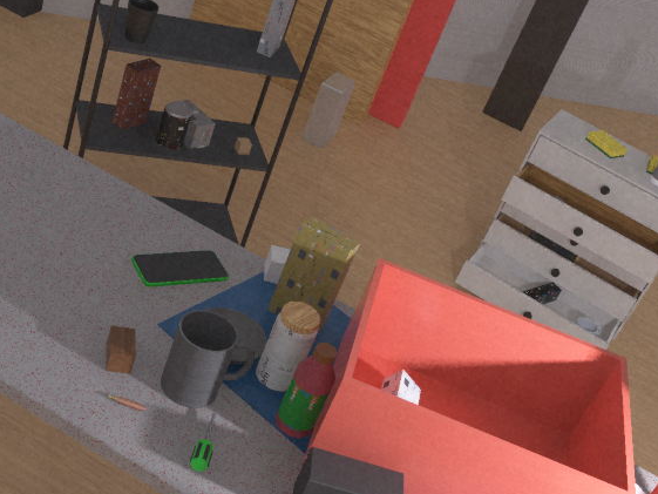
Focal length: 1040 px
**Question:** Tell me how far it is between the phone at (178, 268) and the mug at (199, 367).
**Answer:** 0.31 m

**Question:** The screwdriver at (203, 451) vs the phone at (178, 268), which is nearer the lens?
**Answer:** the screwdriver

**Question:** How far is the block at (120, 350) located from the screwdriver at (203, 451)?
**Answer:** 0.19 m

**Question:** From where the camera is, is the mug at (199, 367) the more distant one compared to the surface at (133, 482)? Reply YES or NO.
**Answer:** NO

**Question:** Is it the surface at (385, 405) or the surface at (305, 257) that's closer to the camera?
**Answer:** the surface at (385, 405)

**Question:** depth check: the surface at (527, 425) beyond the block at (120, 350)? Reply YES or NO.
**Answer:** YES

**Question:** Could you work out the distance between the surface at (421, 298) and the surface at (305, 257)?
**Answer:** 0.19 m

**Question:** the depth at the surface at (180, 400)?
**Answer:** 1.44 m

